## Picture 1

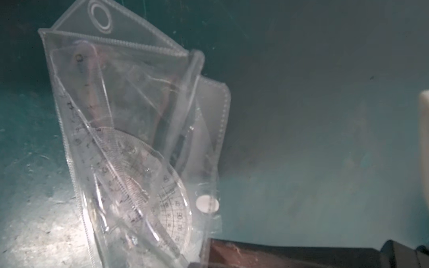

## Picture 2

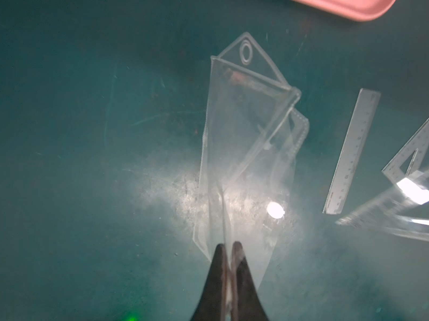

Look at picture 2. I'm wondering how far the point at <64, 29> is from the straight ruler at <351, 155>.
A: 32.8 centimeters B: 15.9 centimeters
A
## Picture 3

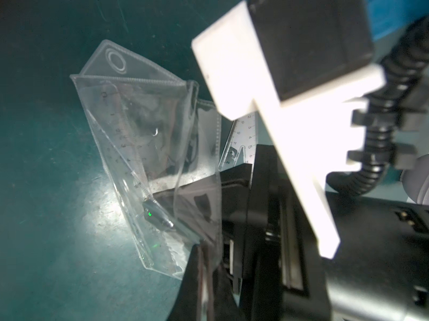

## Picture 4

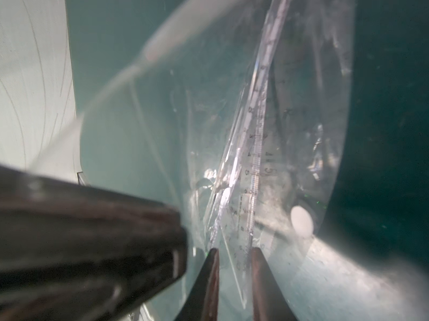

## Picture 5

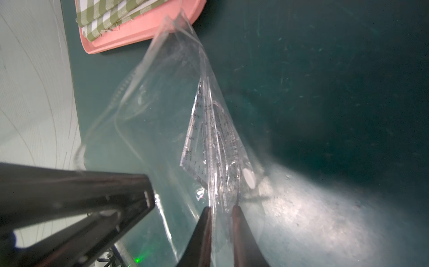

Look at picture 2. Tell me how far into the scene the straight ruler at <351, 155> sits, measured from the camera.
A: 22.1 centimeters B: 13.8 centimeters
A
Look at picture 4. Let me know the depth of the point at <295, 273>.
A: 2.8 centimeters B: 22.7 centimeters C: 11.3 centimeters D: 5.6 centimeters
C
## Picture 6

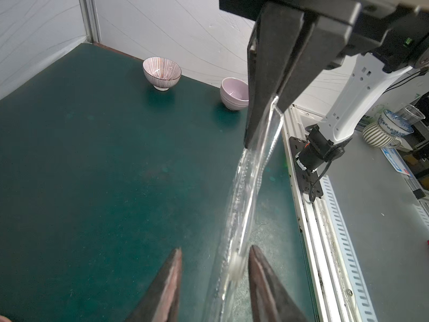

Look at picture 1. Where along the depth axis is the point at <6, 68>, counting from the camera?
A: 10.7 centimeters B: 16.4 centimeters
A
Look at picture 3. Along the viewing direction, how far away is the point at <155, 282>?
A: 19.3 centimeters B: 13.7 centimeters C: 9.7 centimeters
A
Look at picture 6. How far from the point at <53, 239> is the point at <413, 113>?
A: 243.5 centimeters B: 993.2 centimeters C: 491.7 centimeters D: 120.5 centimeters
D
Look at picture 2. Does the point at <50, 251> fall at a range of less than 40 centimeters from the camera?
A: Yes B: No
A
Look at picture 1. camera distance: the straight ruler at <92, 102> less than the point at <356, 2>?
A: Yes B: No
A
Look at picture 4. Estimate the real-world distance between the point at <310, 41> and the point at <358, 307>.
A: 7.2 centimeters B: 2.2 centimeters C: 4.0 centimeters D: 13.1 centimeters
D
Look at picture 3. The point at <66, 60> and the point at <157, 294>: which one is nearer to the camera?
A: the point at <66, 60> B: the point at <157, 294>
A
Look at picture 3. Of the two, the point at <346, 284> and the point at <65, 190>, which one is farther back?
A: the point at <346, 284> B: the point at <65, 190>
B
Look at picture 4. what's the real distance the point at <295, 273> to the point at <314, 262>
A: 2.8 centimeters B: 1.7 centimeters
B
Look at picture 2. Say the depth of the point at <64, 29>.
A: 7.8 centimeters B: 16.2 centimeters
B
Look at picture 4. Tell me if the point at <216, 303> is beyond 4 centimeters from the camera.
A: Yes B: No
A
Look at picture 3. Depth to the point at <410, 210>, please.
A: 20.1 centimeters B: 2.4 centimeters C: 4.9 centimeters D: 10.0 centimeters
D
